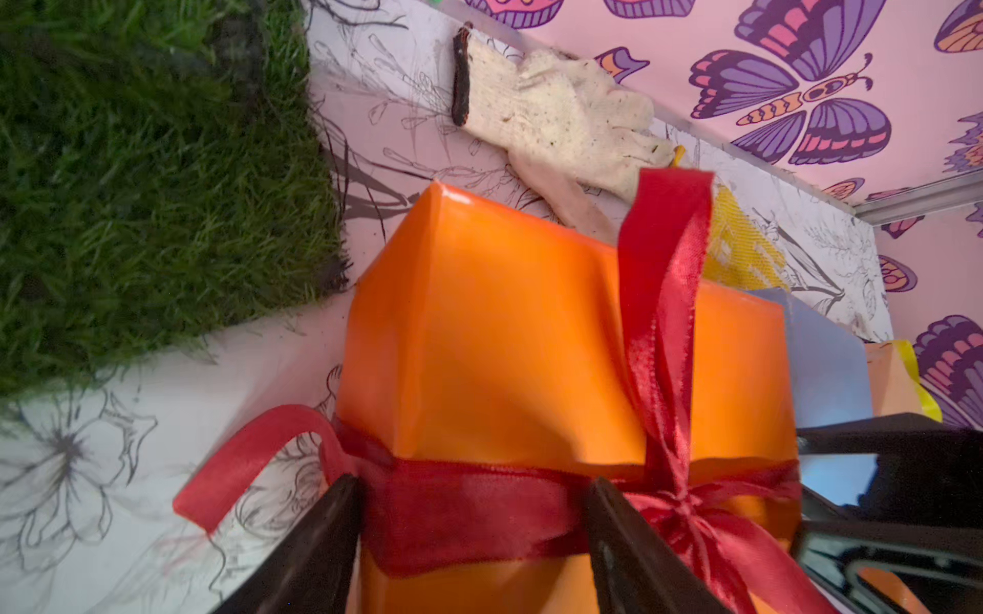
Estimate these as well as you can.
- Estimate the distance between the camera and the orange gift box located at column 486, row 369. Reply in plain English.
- Roughly 8.6 cm.
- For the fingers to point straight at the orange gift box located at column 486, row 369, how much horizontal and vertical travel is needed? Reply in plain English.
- Approximately 0.3 cm right and 3.5 cm up.
